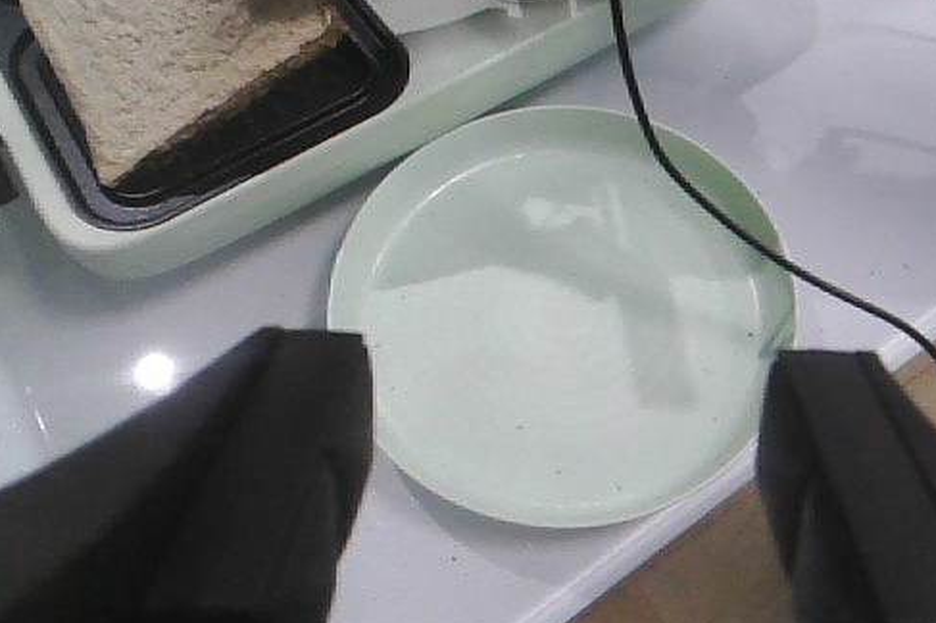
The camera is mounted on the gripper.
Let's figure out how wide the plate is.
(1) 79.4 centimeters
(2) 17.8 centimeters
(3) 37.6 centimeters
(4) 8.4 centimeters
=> 2
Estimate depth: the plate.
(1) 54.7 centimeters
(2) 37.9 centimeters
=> 2
